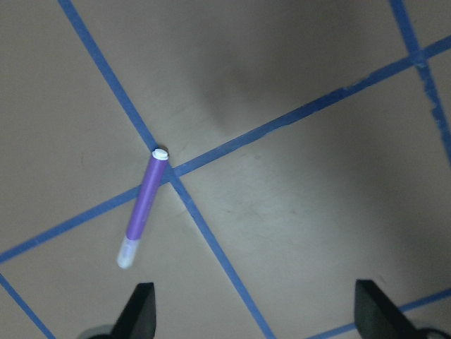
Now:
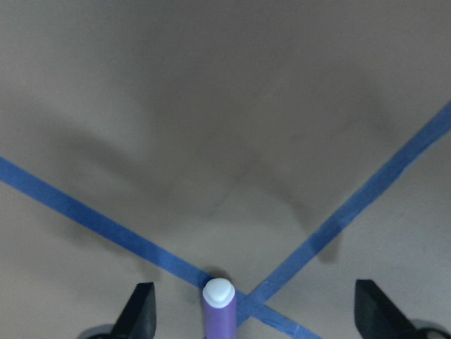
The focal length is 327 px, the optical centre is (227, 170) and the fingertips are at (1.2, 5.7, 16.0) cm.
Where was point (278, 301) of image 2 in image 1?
[186, 179]
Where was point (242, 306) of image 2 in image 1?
[167, 174]
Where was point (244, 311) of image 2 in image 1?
[167, 177]
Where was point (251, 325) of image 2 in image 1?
[167, 188]
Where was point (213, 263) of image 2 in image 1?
[163, 140]
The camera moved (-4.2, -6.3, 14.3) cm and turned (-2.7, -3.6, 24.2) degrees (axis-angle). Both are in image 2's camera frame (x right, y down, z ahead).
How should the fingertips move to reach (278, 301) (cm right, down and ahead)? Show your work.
In image 1: (186, 179)
Lens distortion: small
With the camera's turn undone = (186, 179) rotated by (2.7, 3.6, -24.2) degrees = (210, 176)
Shift in y = 176 - 301 = -125 px
Pixels from centre = 176 - 170 = 6 px
Depth = (focal length * move down - pixels from centre * move ahead) / shift = (327 * (-6.3) - 6 * 14.3) / (-125) = (-2060.1 - 85.8) / (-125) = -2145.9 / (-125) = 17.2 cm
Right of the camera = (x - centre x) * depth / focal length = (278 - 227) * 17.2 / 327 = 2.7 cm
Down from the camera = (y - centre y) * depth / focal length = (301 - 170) * 17.2 / 327 = 6.9 cm
Offset = (right, down, depth) - fingertips = (2.7, 6.9, 17.2) - (1.2, 5.7, 16.0) = (1.5, 1.2, 1.2) cm
Between the fingers? maybe
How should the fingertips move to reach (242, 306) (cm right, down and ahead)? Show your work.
In image 1: (167, 174)
Lens distortion: small
With the camera's turn undone = (167, 174) rotated by (2.7, 3.6, -24.2) degrees = (191, 179)
Shift in y = 179 - 306 = -127 px
Pixels from centre = 179 - 170 = 9 px
Depth = (focal length * move down - pixels from centre * move ahead) / shift = (327 * (-6.3) - 9 * 14.3) / (-127) = (-2060.1 - 128.7) / (-127) = -2188.8 / (-127) = 17.2 cm
Right of the camera = (x - centre x) * depth / focal length = (242 - 227) * 17.2 / 327 = 0.8 cm
Down from the camera = (y - centre y) * depth / focal length = (306 - 170) * 17.2 / 327 = 7.2 cm
Offset = (right, down, depth) - fingertips = (0.8, 7.2, 17.2) - (1.2, 5.7, 16.0) = (-0.4, 1.5, 1.2) cm
Between the fingers? maybe
